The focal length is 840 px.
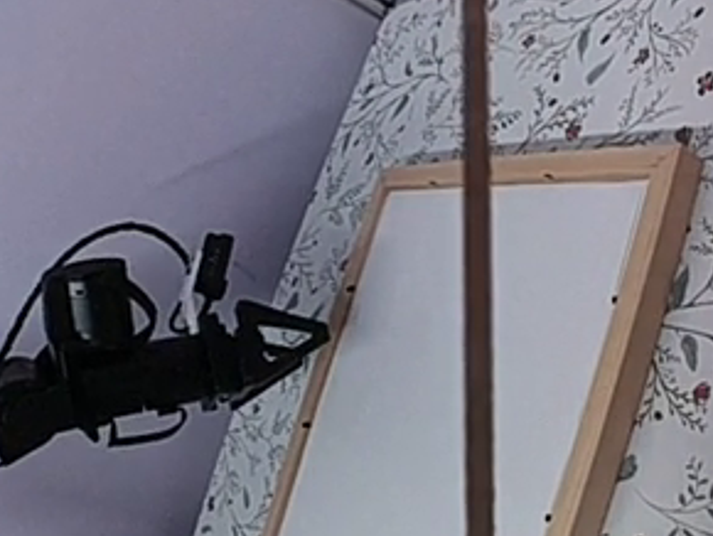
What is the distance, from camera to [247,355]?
64.2 cm

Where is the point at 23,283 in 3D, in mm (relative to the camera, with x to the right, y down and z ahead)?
(-353, 14, 841)

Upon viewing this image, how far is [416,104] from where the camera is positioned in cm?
80.0

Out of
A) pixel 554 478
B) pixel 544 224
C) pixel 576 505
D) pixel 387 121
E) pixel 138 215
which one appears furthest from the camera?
pixel 138 215

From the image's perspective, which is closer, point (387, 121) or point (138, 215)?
point (387, 121)

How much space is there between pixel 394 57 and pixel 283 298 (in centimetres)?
28.2

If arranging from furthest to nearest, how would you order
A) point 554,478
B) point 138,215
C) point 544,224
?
1. point 138,215
2. point 544,224
3. point 554,478

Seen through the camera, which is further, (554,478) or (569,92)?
(569,92)

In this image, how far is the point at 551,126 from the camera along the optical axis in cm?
61.0

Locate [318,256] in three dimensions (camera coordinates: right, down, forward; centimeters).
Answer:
(-3.9, -1.1, 86.0)

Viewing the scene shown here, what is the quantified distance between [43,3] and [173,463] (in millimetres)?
520

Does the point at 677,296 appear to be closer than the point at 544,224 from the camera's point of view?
Yes

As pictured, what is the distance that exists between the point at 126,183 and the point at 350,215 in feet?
0.83

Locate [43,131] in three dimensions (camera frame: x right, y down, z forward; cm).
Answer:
(-33.2, -14.3, 83.8)

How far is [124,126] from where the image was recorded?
2.884 feet

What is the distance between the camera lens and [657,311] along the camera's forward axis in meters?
0.46

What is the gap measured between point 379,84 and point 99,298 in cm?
40.6

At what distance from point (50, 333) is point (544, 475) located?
0.38m

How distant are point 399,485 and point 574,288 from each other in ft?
0.67

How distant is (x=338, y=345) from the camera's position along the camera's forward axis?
0.76 meters

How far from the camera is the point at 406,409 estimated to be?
634 mm

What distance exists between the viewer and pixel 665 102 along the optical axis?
518 millimetres

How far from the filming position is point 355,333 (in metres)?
0.74
